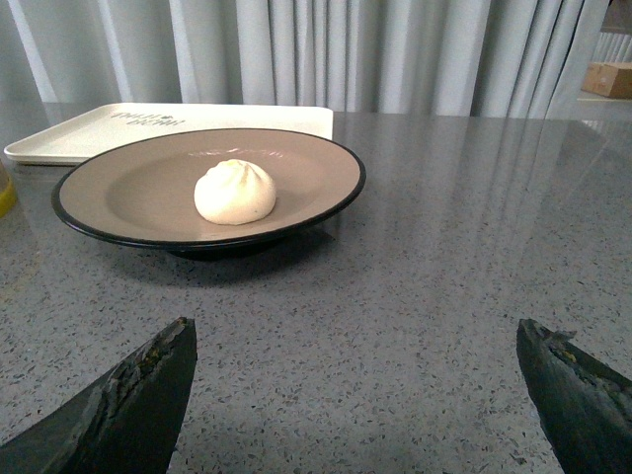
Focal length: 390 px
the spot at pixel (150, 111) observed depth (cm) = 65.3
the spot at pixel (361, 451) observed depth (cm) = 15.8
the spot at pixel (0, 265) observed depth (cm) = 27.2
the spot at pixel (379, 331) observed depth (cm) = 21.7
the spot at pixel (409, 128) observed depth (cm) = 59.3
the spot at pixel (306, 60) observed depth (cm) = 65.1
